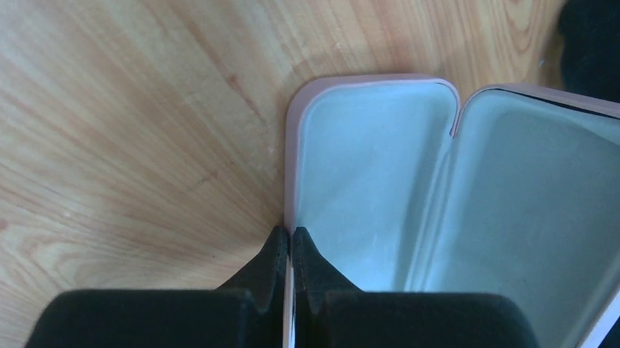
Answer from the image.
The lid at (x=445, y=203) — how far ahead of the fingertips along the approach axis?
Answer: Around 1.4 centimetres to go.
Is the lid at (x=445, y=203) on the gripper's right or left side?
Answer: My answer: right.
